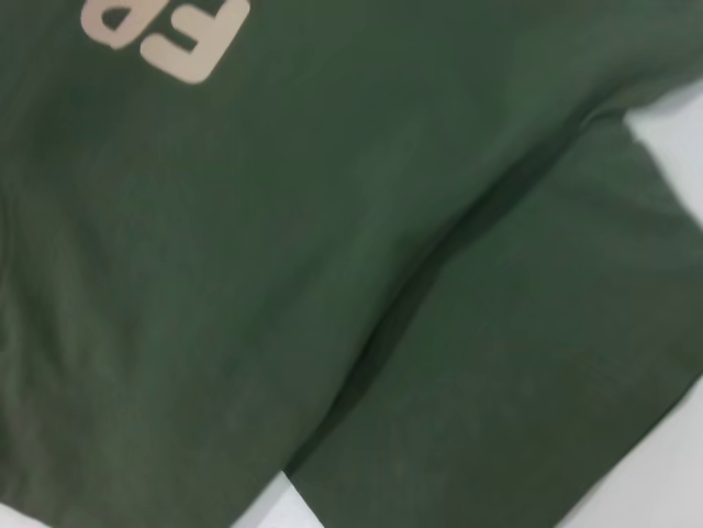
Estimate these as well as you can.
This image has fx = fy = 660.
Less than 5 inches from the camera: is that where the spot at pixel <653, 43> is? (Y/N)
N
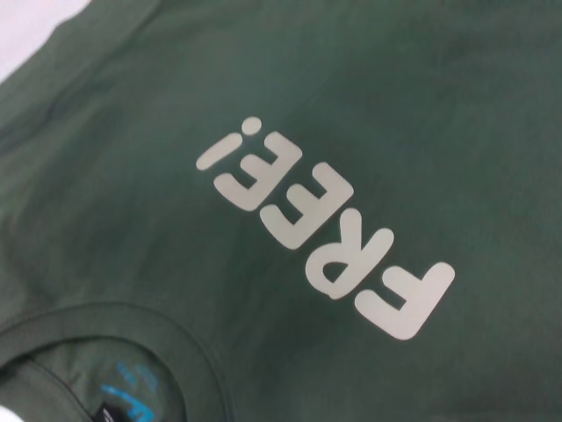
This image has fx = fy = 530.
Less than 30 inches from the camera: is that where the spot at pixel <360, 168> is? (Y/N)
Y
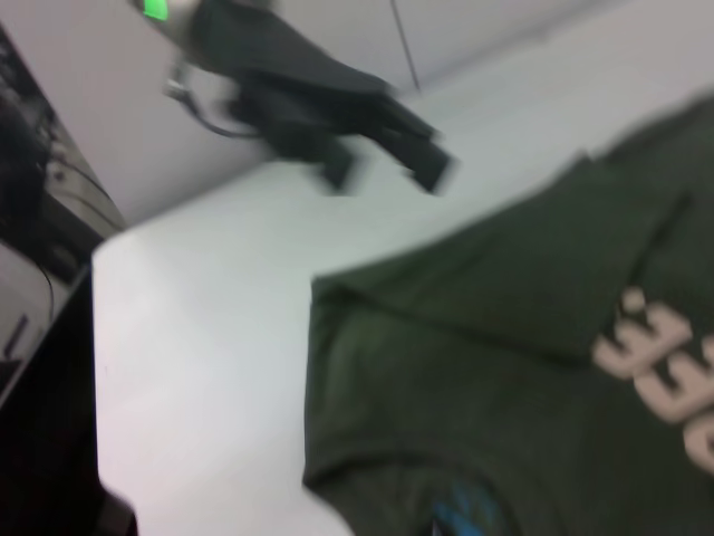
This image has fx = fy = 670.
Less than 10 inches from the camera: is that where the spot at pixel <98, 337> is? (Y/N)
N
